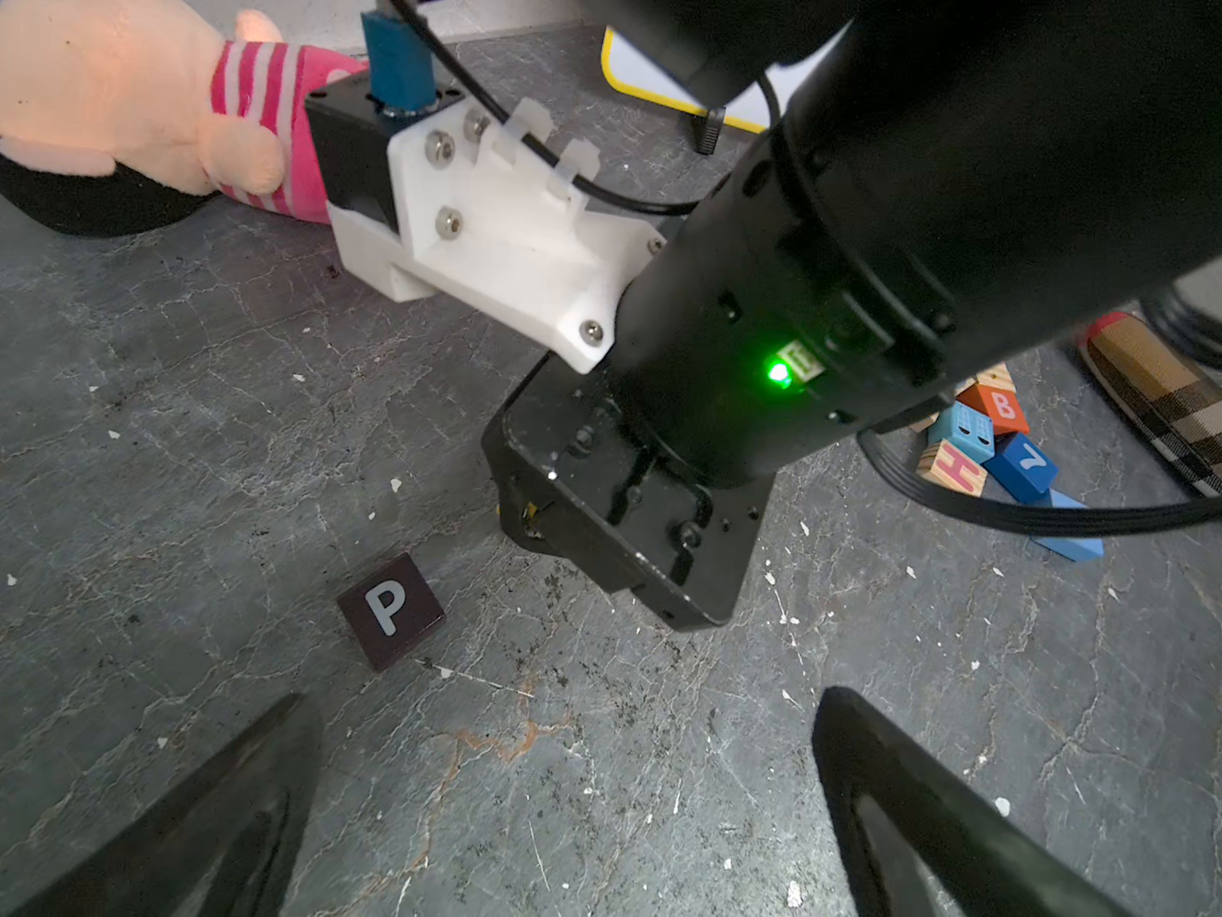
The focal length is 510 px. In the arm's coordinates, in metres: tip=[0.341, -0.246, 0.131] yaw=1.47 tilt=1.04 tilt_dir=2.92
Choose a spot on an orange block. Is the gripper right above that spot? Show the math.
Orange block: pixel (985, 399)
Where the gripper would land: (505, 755)
Gap right in the image ≈ 0.293 m
Gap up in the image ≈ 0.186 m
Image right, in the arm's axes = (cos(yaw), sin(yaw)) = (cos(1.47), sin(1.47)) = (0.101, 0.995)
Image up, in the arm's axes = (-sin(yaw), cos(yaw)) = (-0.995, 0.101)
Move = gap right * image right + gap up * image up = 0.293 * (0.101, 0.995) + 0.186 * (-0.995, 0.101) = (-0.155, 0.310) m
Target = tip + move = (0.341, -0.246) + (-0.155, 0.310) = (0.186, 0.064) m
Distance to move = sqrt((-0.155)^2 + 0.310^2) = 0.347 m
Lined up (within 0.02 m)? 0.347 >= 0.02, so no
